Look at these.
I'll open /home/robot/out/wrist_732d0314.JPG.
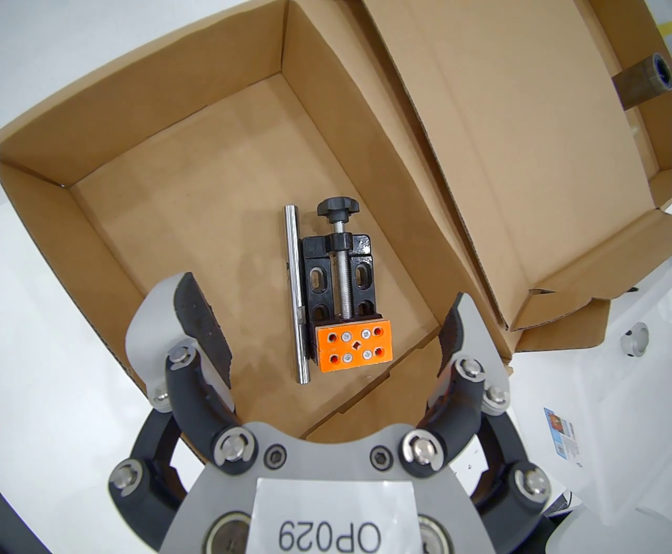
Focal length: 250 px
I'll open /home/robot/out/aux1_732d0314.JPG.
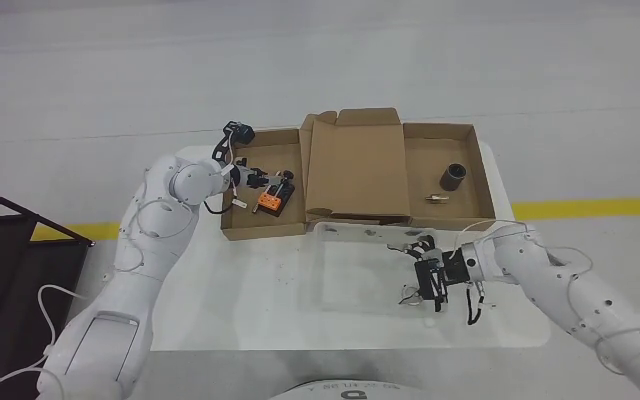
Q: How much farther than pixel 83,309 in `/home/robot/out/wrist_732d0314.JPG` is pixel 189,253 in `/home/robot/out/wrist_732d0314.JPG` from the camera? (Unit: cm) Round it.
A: My estimate is 7 cm.
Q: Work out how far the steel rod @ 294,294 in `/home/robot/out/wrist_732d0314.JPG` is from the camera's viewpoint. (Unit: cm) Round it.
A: Roughly 21 cm from the viewpoint.
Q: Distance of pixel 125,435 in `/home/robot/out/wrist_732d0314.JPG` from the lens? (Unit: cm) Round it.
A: Its depth is about 20 cm.
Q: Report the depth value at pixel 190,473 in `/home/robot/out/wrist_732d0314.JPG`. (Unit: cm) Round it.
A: Maybe 21 cm.
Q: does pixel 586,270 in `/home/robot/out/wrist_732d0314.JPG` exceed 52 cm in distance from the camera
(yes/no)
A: No
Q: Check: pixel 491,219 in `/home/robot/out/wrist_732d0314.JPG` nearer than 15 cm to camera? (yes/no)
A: No
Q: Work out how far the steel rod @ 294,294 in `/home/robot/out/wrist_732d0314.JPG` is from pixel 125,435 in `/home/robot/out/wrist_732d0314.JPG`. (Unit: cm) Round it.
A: 18 cm or so.
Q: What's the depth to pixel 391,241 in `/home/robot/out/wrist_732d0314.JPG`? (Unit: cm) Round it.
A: Its depth is about 24 cm.
